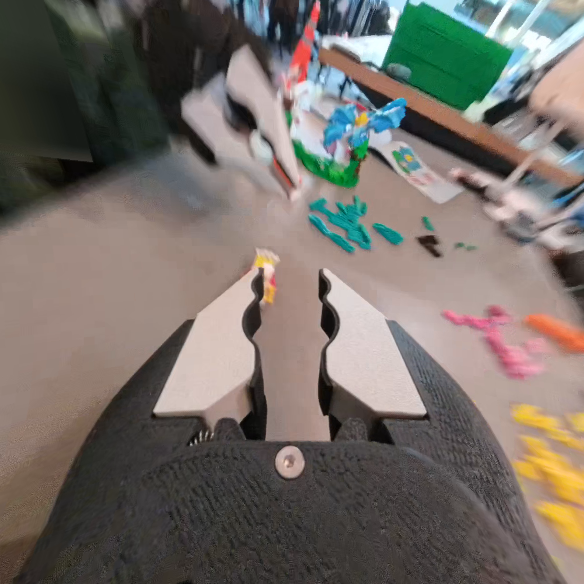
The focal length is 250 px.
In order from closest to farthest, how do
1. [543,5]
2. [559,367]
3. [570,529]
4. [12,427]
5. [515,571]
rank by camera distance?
[515,571] → [12,427] → [570,529] → [559,367] → [543,5]

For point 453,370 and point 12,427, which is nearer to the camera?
point 12,427

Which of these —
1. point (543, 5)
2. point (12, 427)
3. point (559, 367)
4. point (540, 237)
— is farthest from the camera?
point (543, 5)

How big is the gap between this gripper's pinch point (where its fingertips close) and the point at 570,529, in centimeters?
24.8

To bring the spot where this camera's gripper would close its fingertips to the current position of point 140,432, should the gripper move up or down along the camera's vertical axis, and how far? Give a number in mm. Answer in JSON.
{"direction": "down", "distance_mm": 47}

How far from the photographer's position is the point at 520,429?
203 millimetres

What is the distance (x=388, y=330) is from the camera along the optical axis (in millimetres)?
89

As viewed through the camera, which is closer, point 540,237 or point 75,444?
point 75,444

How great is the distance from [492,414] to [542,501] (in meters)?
0.056

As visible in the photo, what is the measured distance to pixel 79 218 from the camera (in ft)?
0.674

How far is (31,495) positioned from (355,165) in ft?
1.425

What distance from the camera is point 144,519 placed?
1.69 inches

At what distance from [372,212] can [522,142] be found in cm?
65.7

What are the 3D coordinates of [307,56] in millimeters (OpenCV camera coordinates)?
(159, -2484, 2580)

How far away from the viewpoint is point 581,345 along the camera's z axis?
0.920 ft

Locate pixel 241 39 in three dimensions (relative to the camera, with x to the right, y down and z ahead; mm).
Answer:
(-37, -183, 177)

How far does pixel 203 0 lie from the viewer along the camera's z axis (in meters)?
0.172

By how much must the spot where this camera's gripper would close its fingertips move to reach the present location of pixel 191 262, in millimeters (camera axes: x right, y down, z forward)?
(-87, -12, 60)

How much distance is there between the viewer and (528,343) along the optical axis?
0.272 m

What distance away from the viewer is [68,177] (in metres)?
0.233

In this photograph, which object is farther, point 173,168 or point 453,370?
point 173,168

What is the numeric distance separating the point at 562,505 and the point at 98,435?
0.933 feet

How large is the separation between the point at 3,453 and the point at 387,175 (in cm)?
54.2

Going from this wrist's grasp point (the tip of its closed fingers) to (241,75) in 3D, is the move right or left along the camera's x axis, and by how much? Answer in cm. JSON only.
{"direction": "left", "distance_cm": 3.6}

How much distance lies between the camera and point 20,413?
12.7 cm

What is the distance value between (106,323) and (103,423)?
13.0 cm

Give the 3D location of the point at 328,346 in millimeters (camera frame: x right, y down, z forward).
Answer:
(12, 18, 83)
